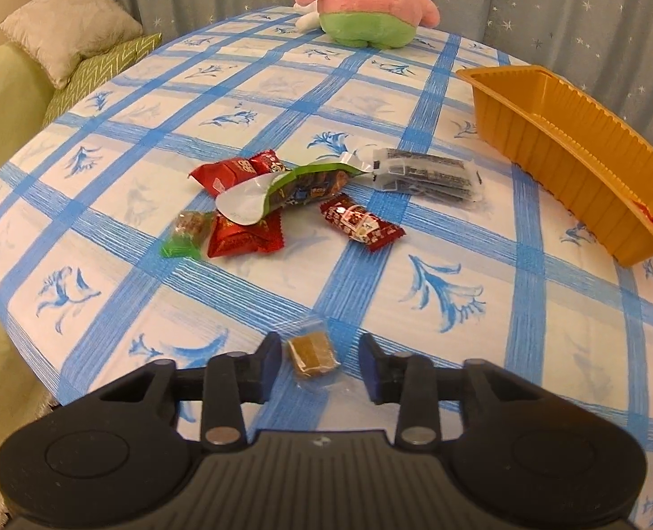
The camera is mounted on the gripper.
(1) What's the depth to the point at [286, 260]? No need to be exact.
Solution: 8 in.
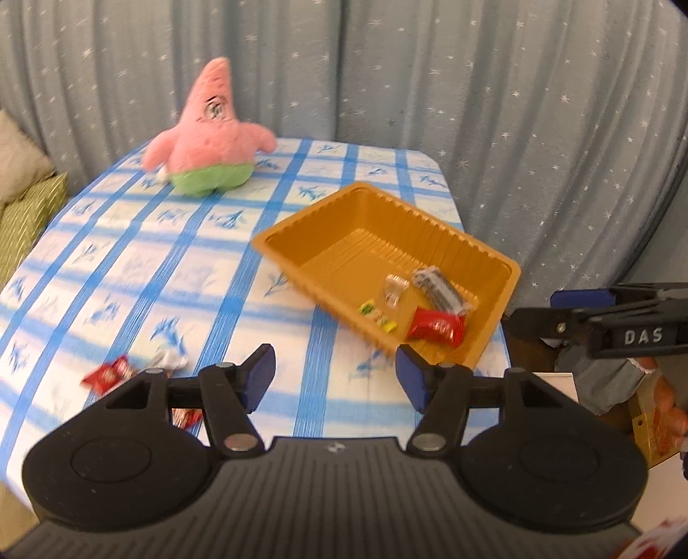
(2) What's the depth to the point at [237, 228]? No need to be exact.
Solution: 19 in.
